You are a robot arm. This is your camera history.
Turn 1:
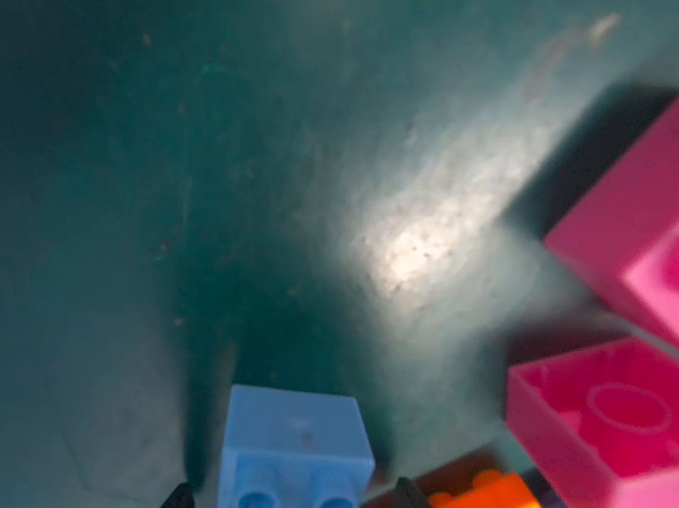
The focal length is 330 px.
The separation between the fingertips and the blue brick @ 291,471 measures 3.2 cm.
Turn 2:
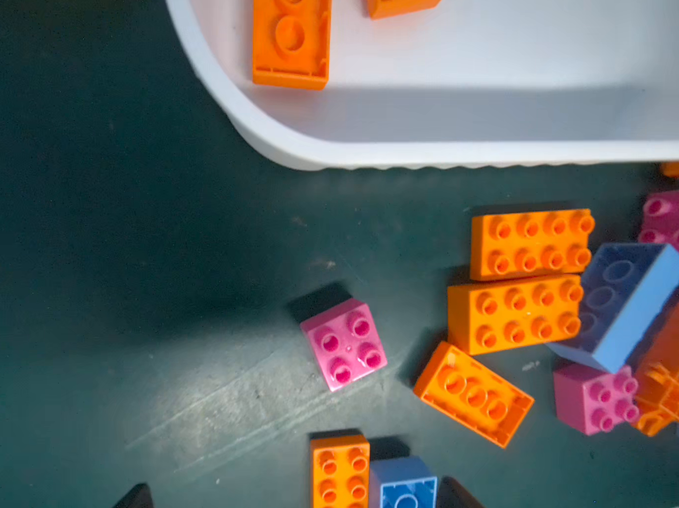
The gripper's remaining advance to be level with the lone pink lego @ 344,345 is 7.1 cm.
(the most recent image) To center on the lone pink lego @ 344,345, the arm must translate right.
